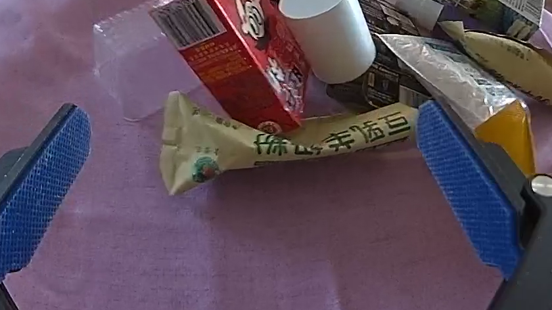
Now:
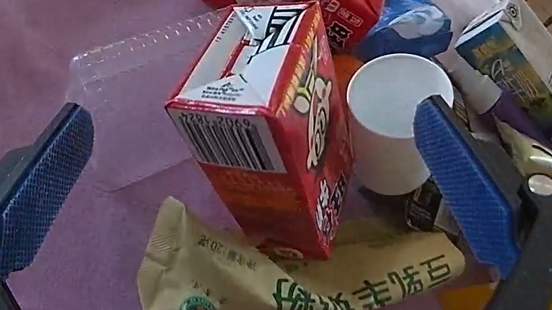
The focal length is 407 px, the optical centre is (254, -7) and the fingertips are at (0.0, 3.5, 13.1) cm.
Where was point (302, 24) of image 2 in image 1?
out of view
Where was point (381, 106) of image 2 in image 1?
[306, 4]
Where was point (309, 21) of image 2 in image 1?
out of view
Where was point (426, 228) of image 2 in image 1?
[386, 104]
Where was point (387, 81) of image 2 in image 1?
out of view
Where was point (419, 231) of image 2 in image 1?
[380, 107]
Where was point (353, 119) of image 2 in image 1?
[288, 19]
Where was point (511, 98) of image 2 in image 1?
[455, 9]
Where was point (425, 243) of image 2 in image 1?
[384, 110]
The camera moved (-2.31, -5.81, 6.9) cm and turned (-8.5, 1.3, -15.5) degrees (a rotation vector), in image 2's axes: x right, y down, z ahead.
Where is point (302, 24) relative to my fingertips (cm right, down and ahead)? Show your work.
Same point in image 1: out of view, so can't triangulate
Estimated depth: about 11.4 cm
Right of the camera = (x - centre x) * depth / focal length = (302 - 254) * 11.4 / 407 = 1.3 cm
Down from the camera = (y - centre y) * depth / focal length = (24 - (-7)) * 11.4 / 407 = 0.9 cm
From the fingertips = (right, down, depth) - fingertips = (1.3, 0.9, 11.4) - (0.0, 3.5, 13.1) = (1.3, -2.6, -1.7) cm
Between the fingers? no
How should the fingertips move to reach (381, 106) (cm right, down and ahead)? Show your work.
Same point in image 1: (306, 4)
Lens distortion: small
Corrected for the turn = (306, 4) rotated by (8.5, -1.3, 15.5) degrees = (300, -43)
Disparity in y = -43 - 106 = -149 px
Pixels from centre = -43 - (-7) = -36 px
Depth = (focal length * move down - pixels from centre * move ahead) / disparity = (407 * (-5.81) - (-36) * 6.9) / (-149) = (-2364.67 - (-248.4)) / (-149) = -2116.27 / (-149) = 14.2 cm
Right of the camera: about 4.7 cm
Down from the camera: about 4.2 cm
From the fingertips = (right, down, depth) - fingertips = (4.7, 4.2, 14.2) - (0.0, 3.5, 13.1) = (4.7, 0.7, 1.1) cm
Between the fingers? maybe
